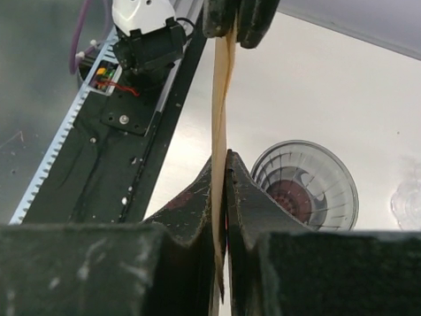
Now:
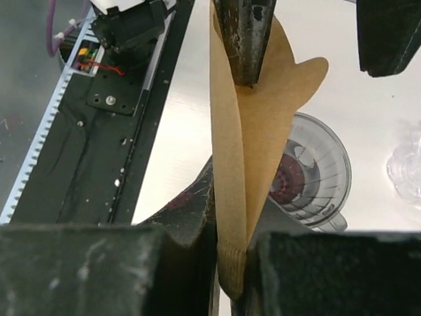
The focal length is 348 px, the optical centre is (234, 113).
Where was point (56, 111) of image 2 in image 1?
[70, 126]
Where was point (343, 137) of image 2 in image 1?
[348, 170]
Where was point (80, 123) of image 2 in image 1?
[93, 140]
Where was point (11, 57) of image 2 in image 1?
[33, 72]
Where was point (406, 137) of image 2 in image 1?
[410, 174]
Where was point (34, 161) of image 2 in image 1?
[45, 174]
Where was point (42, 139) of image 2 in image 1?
[55, 153]
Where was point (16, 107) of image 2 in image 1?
[32, 120]
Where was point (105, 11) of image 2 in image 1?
[128, 33]
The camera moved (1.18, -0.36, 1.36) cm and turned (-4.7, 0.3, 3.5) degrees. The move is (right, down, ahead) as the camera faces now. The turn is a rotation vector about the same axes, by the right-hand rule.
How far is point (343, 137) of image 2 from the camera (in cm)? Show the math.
Same point in image 1: (348, 170)
Lens distortion: small
With the camera's turn undone = (348, 170) rotated by (4.7, -0.3, -3.5) degrees = (347, 134)
Shift in x = 347 - 343 = 4 px, too small to triangulate
Depth ~ 56.4 cm
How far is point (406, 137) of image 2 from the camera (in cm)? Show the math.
Same point in image 1: (410, 174)
Lens distortion: small
With the camera's turn undone = (410, 174) rotated by (4.7, -0.3, -3.5) degrees = (409, 134)
Shift in x = 409 - 406 = 3 px, too small to triangulate
Depth ~ 58.7 cm
